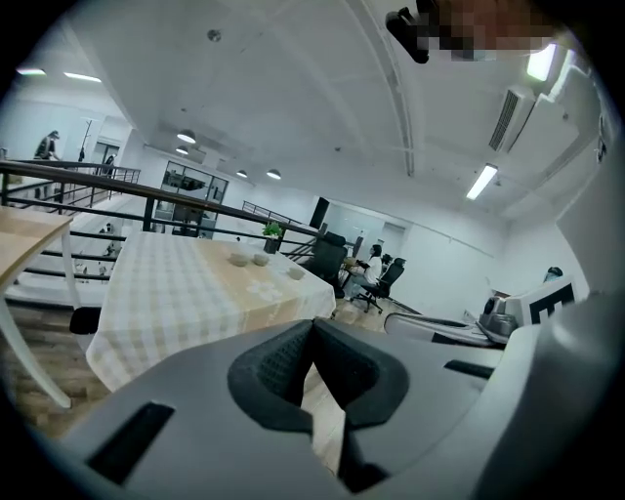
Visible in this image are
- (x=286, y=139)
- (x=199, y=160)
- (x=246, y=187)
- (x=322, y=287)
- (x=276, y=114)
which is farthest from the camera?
(x=246, y=187)

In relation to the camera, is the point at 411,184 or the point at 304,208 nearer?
the point at 411,184

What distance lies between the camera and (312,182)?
4.450 m

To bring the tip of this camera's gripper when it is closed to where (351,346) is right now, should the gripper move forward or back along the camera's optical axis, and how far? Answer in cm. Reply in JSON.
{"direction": "back", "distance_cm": 4.3}

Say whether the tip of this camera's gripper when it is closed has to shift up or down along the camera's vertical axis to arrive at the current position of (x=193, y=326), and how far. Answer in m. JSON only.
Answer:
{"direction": "down", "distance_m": 0.194}

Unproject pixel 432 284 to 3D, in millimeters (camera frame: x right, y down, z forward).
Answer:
(3212, 977, 3249)

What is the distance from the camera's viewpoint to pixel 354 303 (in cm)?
293.5

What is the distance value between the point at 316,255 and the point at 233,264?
147.9 cm

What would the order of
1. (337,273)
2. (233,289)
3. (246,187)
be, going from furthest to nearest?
(246,187) → (337,273) → (233,289)

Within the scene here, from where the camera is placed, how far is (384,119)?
82.14 inches

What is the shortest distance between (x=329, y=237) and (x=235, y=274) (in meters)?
1.732

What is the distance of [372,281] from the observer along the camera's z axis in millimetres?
2667

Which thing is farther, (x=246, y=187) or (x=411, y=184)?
(x=246, y=187)

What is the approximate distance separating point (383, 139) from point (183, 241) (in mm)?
3827

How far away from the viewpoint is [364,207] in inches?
155.96

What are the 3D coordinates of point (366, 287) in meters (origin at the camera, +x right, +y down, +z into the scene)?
(1.100, 0.791, 2.804)

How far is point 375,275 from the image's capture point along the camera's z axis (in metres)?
2.686

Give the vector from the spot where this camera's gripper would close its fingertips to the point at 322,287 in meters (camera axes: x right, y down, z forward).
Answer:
(0.071, 0.229, 0.924)

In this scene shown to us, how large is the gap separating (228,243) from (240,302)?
0.727 metres

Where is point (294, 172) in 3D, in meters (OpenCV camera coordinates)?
(-0.577, -2.546, 4.622)

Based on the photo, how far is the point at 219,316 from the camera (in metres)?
0.428

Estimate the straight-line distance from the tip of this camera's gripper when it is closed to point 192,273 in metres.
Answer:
0.704

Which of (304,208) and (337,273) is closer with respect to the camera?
(337,273)

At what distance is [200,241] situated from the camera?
90.4 cm

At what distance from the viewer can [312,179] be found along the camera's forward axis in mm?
4434

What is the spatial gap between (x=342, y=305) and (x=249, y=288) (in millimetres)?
2331

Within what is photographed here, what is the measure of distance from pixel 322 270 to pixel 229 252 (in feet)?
4.733
